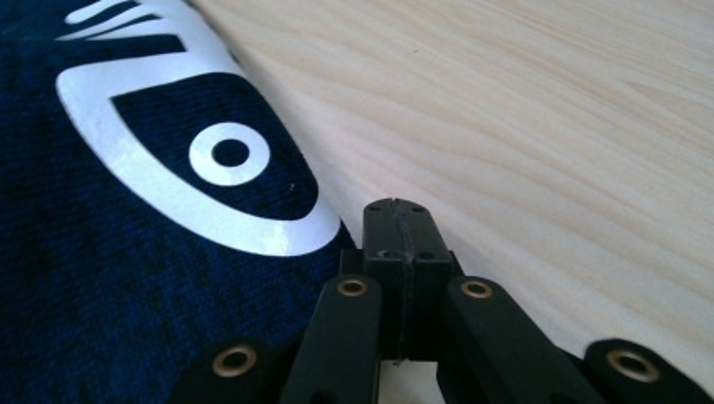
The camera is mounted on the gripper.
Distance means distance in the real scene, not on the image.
Query: How far does the point at [682, 246] sit from the point at [581, 308]?
Result: 4.0 cm
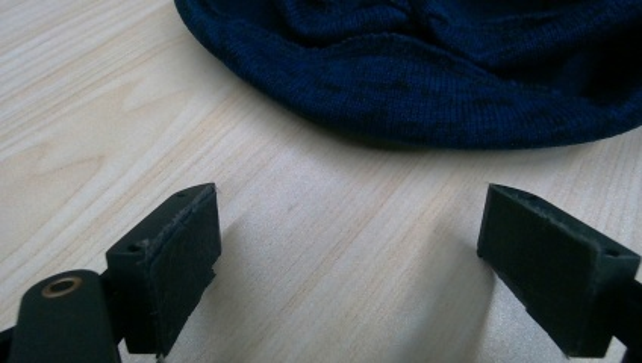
Query: How far does the point at [394, 40] sit from the point at [238, 176]?
Result: 7.8 cm
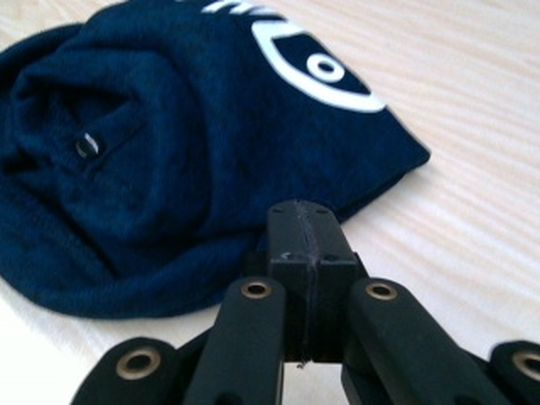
Query: How far does the point at [91, 319] sit from the point at [483, 83]?
Result: 24.9 cm
